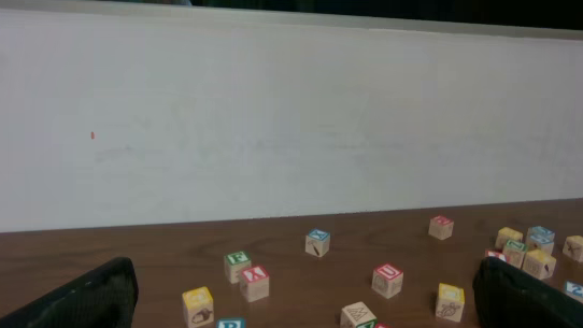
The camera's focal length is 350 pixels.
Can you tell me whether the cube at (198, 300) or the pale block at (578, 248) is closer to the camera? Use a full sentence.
Measured from the camera, the closer of the cube at (198, 300) and the pale block at (578, 248) is the cube.
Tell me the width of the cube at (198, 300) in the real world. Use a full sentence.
Edge to edge, the cube at (198, 300) spans 3.2 cm.
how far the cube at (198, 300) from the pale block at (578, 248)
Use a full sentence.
Taking depth into account, the cube at (198, 300) and the pale block at (578, 248) are 60.4 cm apart.
